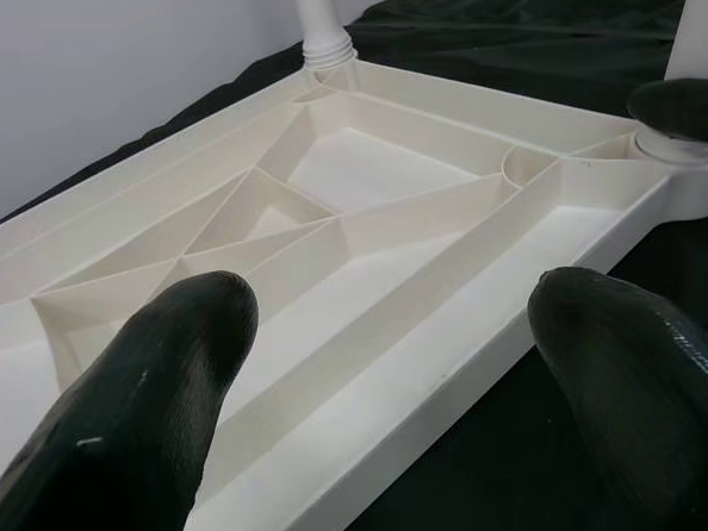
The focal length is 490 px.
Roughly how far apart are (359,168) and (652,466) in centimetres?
31.3

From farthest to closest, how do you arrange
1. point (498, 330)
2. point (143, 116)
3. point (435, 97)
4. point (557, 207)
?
point (143, 116), point (435, 97), point (557, 207), point (498, 330)

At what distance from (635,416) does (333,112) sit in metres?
0.380

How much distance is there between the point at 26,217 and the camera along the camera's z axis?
0.332m

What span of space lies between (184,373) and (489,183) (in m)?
0.228

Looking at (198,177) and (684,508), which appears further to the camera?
(198,177)

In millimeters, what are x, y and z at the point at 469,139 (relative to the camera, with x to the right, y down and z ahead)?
(73, -80, 312)

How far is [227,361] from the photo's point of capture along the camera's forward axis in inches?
3.36

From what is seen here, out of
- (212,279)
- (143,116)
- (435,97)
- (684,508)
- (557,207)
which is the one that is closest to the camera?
(684,508)

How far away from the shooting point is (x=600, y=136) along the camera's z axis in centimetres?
25.6

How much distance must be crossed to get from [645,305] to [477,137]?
24.9 cm

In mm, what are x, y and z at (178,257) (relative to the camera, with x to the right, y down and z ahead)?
(-95, -4, 262)

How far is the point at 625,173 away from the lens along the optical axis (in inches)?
9.45

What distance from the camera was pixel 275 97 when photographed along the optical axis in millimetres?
415

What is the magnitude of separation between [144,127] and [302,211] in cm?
29.3

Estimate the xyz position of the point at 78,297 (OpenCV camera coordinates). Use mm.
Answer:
(-150, 17, 264)

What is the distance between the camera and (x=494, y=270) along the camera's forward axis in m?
0.242

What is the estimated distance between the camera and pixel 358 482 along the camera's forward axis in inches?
6.55

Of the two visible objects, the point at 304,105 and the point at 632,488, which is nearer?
the point at 632,488

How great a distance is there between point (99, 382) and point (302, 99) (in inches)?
15.33

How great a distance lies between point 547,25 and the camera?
1.699 feet

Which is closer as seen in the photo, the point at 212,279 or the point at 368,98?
the point at 212,279

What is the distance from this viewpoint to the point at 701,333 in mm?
68
